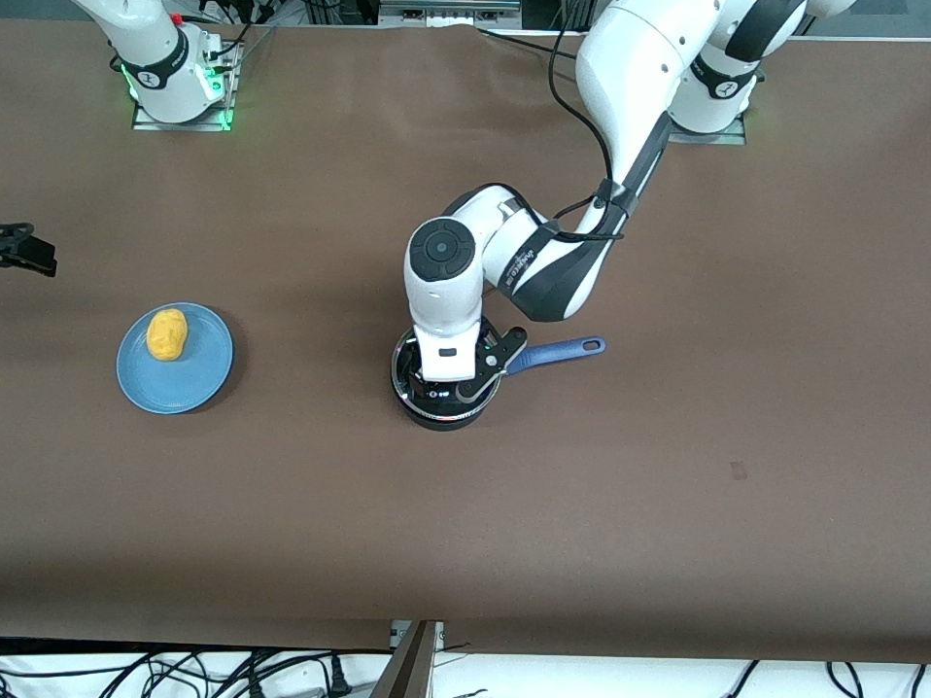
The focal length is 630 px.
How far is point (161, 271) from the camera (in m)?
1.16
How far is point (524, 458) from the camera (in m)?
1.05
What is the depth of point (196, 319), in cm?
111.6
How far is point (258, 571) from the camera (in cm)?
99.3
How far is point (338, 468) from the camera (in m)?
1.04
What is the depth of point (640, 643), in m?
0.96
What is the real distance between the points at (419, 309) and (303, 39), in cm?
89.5
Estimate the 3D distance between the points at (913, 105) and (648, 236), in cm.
64.1
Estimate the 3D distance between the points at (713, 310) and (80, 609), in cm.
115.3
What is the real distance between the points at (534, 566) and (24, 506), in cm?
82.3
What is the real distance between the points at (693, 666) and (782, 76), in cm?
113.7
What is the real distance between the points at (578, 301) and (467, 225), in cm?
14.8
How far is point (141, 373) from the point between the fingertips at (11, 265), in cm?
37.3
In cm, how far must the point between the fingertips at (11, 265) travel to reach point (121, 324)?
38.7
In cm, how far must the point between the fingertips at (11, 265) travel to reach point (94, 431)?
40.4
